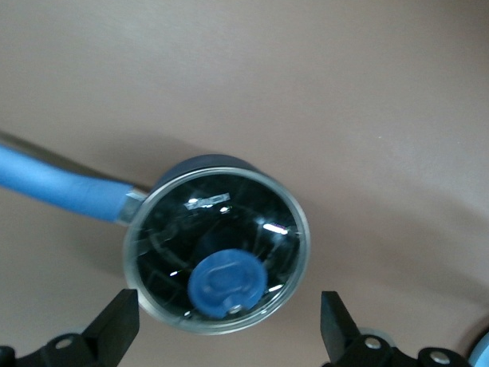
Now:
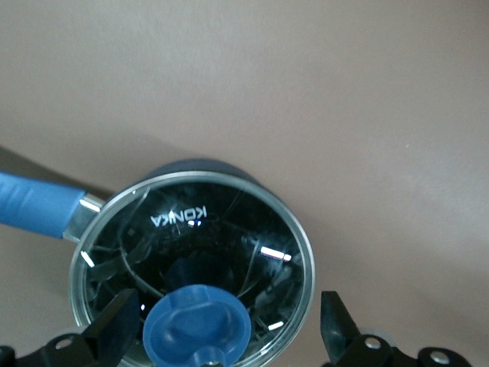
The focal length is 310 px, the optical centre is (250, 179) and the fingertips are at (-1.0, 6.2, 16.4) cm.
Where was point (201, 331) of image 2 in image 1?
[230, 283]
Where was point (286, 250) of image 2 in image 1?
[286, 225]
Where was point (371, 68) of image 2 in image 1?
[350, 74]
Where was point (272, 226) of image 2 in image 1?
[275, 207]
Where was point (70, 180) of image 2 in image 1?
[105, 175]
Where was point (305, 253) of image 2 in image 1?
[300, 226]
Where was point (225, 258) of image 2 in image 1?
[241, 232]
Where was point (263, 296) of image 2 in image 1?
[267, 262]
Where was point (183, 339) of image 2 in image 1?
[217, 289]
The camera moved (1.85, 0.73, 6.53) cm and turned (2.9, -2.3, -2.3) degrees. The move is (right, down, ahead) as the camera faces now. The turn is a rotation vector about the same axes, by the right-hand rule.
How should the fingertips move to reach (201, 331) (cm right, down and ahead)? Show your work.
In image 1: (230, 283)
Lens distortion: small
Corrected for the turn = (230, 283) rotated by (-2.9, 2.3, 2.3) degrees = (238, 300)
Disparity in x = 238 - 201 = 37 px
Pixels from centre = 238 - 250 = -12 px
Depth = (focal length · move right - pixels from centre · move ahead) / disparity = (310 · 1.85 - (-12) · 6.53) / 37 = (573.5 - (-78.36)) / 37 = 651.86 / 37 = 17.6 cm
Right of the camera = (x - centre x) · depth / focal length = (201 - 250) · 17.6 / 310 = -2.8 cm
Down from the camera = (y - centre y) · depth / focal length = (331 - 179) · 17.6 / 310 = 8.6 cm
Offset = (right, down, depth) - fingertips = (-2.8, 8.6, 17.6) - (-1.0, 6.2, 16.4) = (-1.8, 2.4, 1.2) cm
Is that point where the fingertips would close? no
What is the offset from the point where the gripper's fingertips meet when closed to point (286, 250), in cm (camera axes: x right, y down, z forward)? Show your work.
In image 1: (286, 225)
Lens distortion: small
Corrected for the turn = (286, 225) rotated by (-2.9, 2.3, 2.3) degrees = (297, 243)
Disparity in x = 297 - 286 = 11 px
Pixels from centre = 297 - 250 = 47 px
Depth = (focal length · move right - pixels from centre · move ahead) / disparity = (310 · 1.85 - 47 · 6.53) / 11 = (573.5 - 306.91) / 11 = 266.59 / 11 = 24.2 cm
Right of the camera = (x - centre x) · depth / focal length = (286 - 250) · 24.2 / 310 = 2.8 cm
Down from the camera = (y - centre y) · depth / focal length = (250 - 179) · 24.2 / 310 = 5.5 cm
Offset = (right, down, depth) - fingertips = (2.8, 5.5, 24.2) - (-1.0, 6.2, 16.4) = (3.8, -0.7, 7.8) cm
Is that point where the fingertips would close? no
